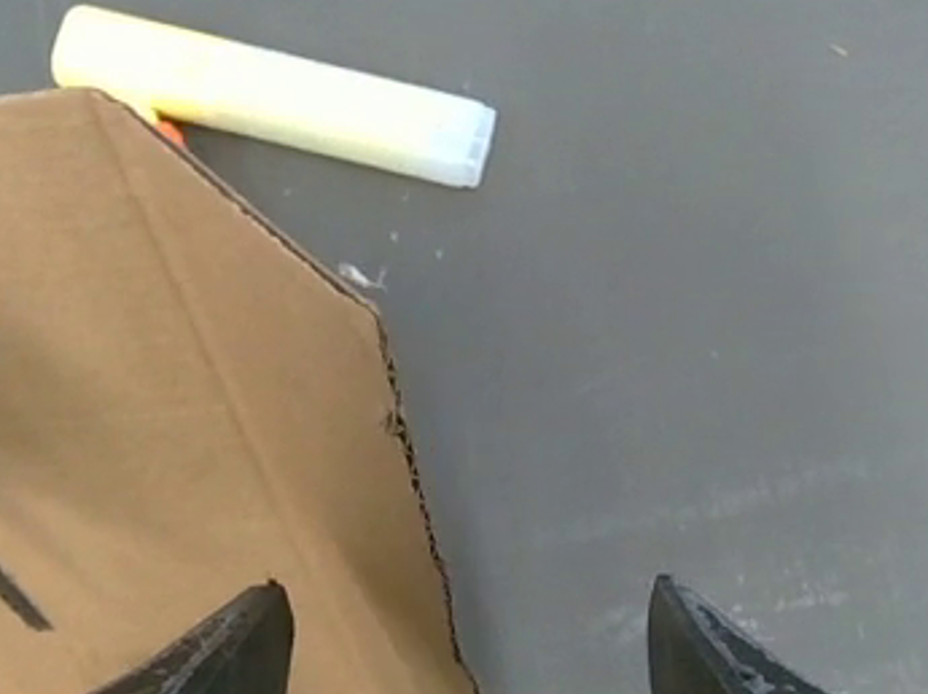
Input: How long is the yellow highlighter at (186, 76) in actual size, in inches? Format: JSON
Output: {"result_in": 4.6}
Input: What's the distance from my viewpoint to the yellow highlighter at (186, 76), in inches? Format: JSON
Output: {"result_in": 10.8}
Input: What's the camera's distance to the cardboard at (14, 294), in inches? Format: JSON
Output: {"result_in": 5.8}
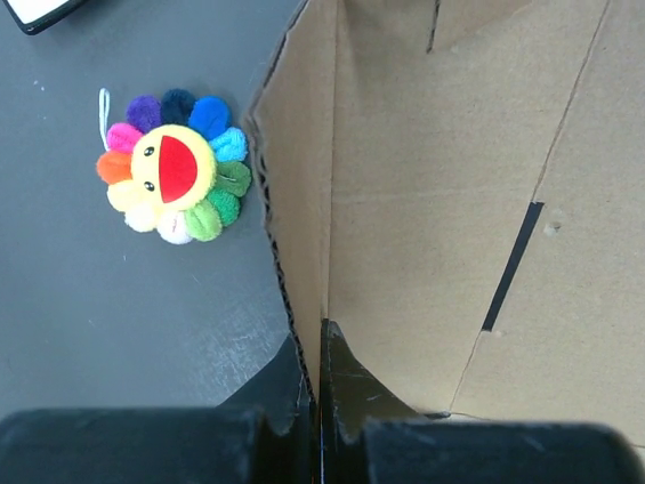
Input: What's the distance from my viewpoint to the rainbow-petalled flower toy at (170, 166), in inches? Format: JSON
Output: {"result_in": 8.1}
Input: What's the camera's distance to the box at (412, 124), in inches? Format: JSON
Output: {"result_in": 7.2}
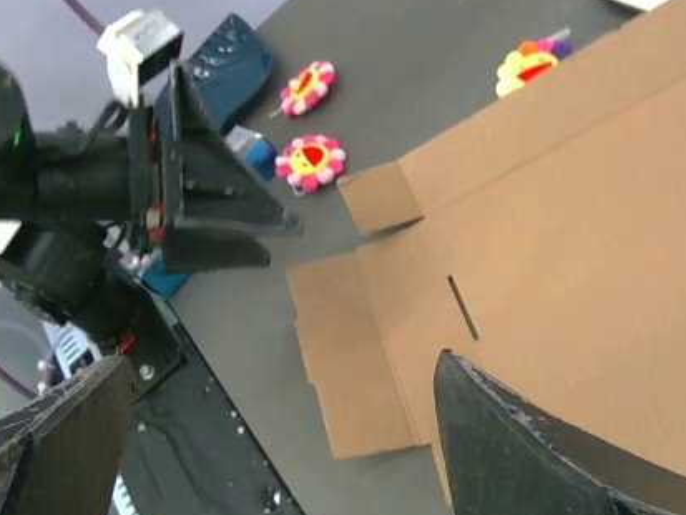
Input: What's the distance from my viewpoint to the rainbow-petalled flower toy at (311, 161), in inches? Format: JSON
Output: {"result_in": 24.7}
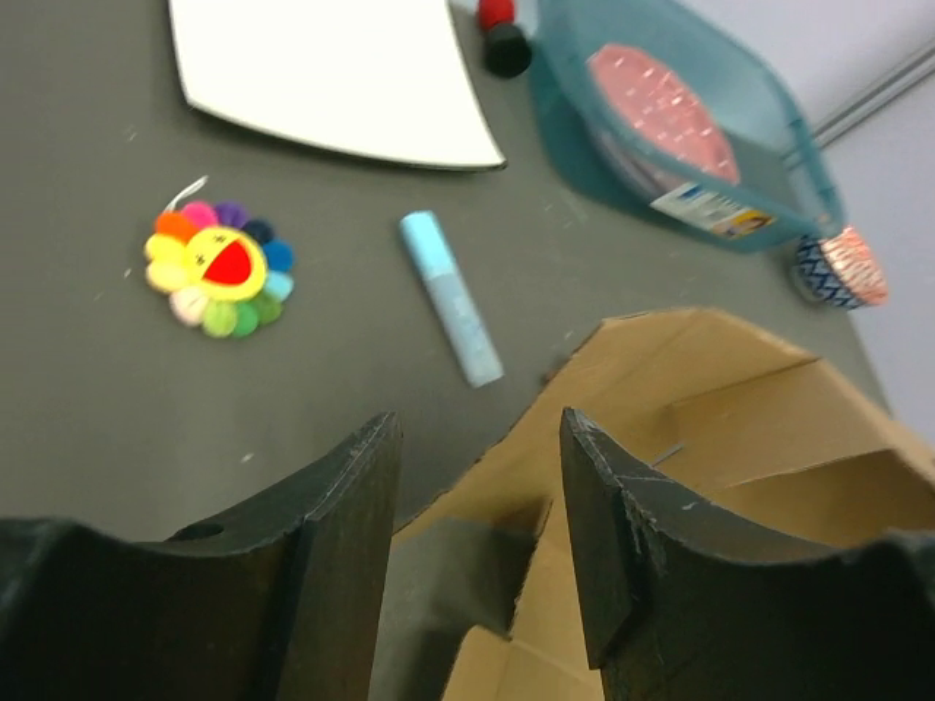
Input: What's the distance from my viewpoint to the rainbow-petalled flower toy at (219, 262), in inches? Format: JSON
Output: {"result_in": 11.0}
